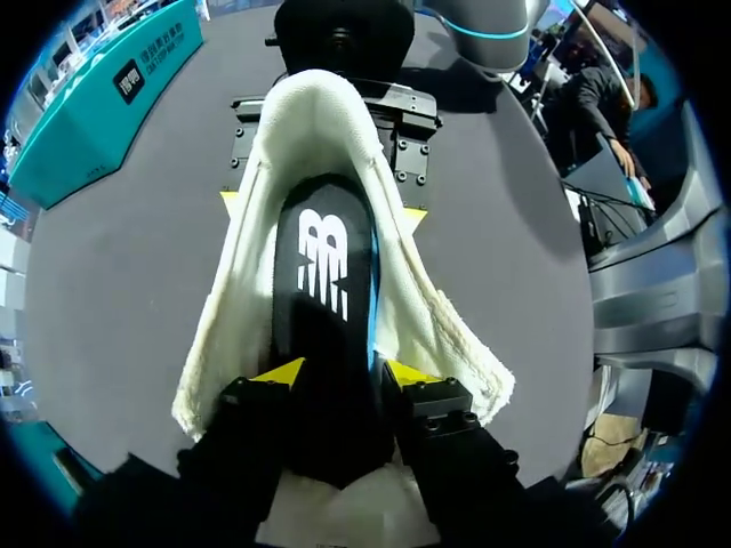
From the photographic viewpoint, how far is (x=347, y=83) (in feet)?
0.213

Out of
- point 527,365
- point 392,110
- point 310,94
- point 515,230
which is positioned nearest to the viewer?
point 310,94

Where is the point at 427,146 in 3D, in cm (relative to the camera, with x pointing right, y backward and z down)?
(4.3, -12.9, -7.7)

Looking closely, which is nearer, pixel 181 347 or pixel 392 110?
pixel 392 110

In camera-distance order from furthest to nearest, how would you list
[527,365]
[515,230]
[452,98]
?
[452,98]
[515,230]
[527,365]

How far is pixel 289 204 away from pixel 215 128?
0.183m

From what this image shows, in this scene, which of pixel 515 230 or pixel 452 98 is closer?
pixel 515 230

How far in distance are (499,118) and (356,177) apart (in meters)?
0.309

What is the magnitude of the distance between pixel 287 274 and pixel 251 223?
35 mm

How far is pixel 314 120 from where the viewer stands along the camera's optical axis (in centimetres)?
8.0

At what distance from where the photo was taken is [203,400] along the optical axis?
6.2 centimetres

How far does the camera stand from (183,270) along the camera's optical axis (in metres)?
0.161

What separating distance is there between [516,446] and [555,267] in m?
0.201

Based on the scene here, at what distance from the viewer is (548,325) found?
0.190m

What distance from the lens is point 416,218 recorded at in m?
0.131

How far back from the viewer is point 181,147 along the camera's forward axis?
18.3 cm

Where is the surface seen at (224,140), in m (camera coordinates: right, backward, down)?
(-0.134, -0.190, -0.133)

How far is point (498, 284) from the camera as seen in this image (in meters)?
0.191

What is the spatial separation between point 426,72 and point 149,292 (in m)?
0.437

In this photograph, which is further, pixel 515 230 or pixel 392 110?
pixel 515 230

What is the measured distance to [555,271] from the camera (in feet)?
0.674

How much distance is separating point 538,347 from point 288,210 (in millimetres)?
251

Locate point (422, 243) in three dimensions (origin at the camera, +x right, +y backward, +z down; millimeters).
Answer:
(52, -189, -24)
